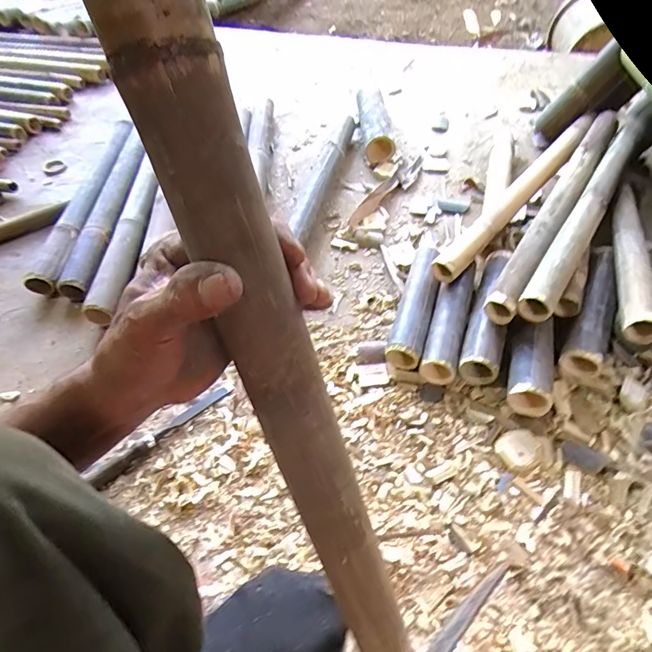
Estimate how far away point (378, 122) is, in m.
1.081
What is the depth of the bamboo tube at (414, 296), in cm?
76.1
